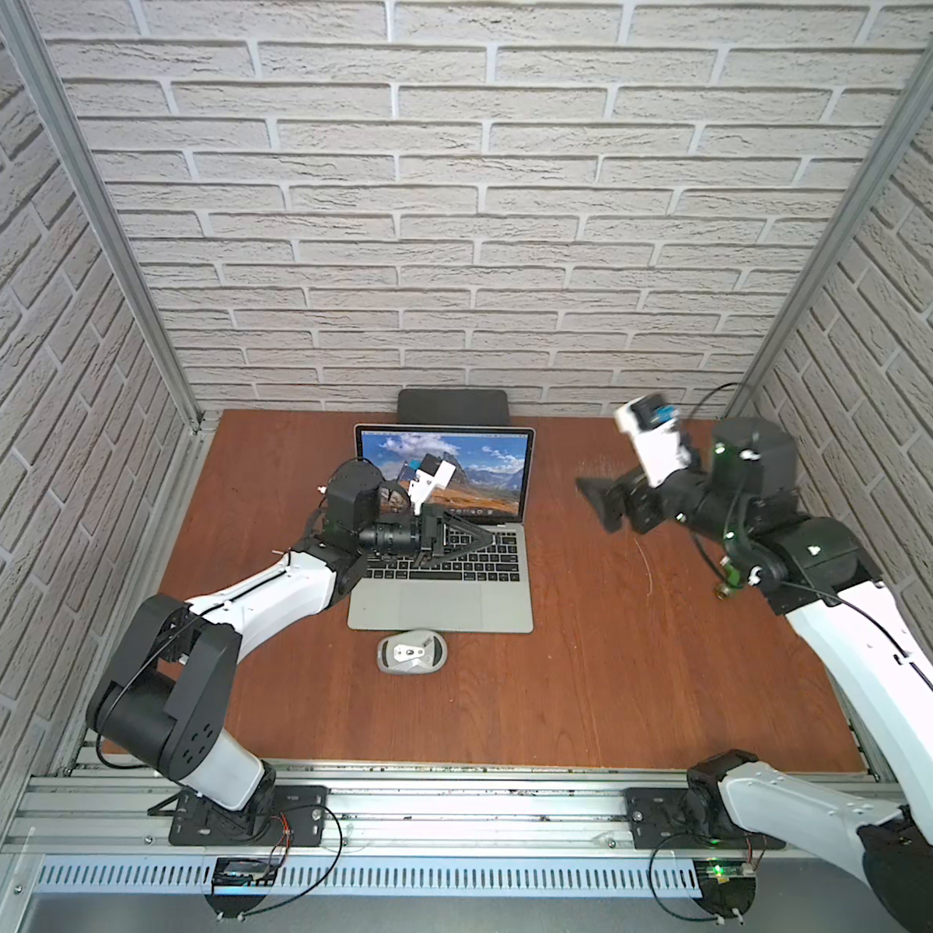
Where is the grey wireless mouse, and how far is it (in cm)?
(418, 651), 86.3 cm
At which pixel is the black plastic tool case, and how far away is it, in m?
(416, 407), 1.186 m
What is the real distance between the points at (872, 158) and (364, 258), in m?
0.794
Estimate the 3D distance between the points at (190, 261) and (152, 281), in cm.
8.6
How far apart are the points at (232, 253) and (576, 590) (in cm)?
83.6
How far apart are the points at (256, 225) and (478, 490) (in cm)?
58.3
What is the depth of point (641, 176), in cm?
87.6
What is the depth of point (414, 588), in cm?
96.6
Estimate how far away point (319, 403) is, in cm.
124.6
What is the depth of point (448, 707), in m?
0.851
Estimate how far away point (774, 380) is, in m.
1.126
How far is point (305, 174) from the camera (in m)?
0.874
